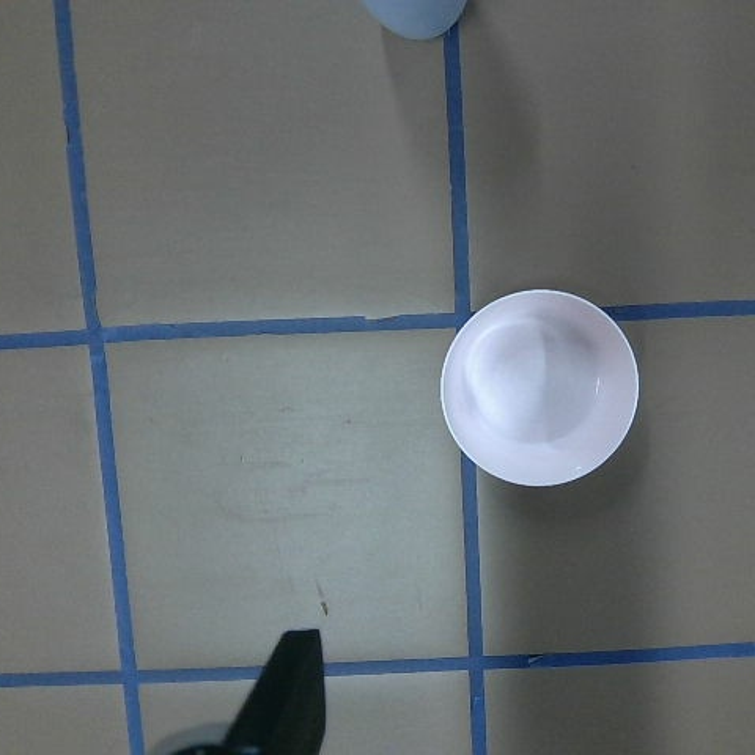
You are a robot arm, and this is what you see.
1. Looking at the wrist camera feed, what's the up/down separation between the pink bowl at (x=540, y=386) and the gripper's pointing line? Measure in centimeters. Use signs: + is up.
1.8
